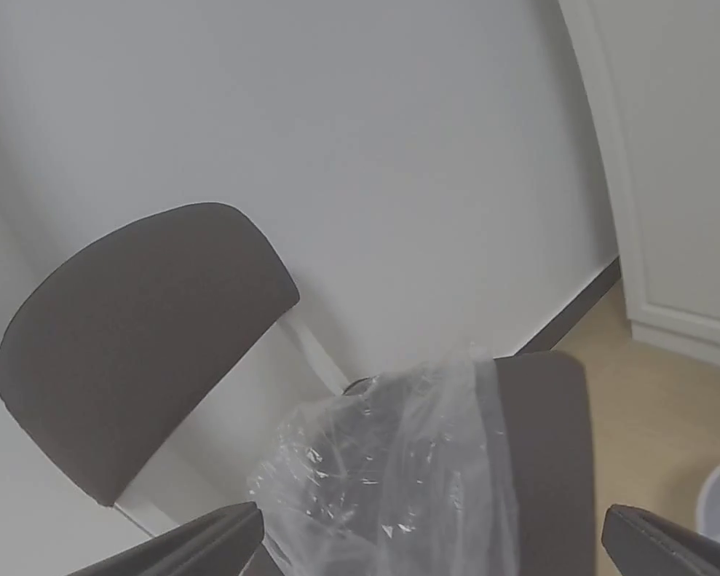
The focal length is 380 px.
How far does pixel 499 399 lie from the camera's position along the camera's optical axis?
0.421 meters

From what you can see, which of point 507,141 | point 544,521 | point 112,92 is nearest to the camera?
point 544,521

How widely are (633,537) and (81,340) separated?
16.32 inches

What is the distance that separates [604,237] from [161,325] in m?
1.257

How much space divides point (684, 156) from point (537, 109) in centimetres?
42.2

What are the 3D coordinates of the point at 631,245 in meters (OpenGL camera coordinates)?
(0.648, 0.119, -0.767)

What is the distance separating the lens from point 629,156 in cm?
66.3

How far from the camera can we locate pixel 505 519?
0.884ft

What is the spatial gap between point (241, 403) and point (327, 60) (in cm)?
65.6

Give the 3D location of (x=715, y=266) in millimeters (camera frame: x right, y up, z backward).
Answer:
(745, 65, -586)

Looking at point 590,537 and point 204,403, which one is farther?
point 204,403

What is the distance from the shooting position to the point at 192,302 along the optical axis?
1.411ft

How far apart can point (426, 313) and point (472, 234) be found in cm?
21.9

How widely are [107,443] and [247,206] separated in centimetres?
44.3

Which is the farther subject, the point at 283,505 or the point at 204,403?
the point at 204,403

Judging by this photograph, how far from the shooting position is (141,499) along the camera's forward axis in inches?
13.15

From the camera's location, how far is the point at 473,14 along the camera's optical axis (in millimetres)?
752

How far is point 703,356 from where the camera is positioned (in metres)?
0.705

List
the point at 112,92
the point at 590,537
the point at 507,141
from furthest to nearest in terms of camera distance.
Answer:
1. the point at 507,141
2. the point at 112,92
3. the point at 590,537

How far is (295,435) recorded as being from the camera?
37.9 centimetres

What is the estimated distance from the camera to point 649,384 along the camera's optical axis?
757mm

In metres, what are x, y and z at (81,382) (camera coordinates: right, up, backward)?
(-0.259, -0.079, -0.305)

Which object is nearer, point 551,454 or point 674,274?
point 551,454
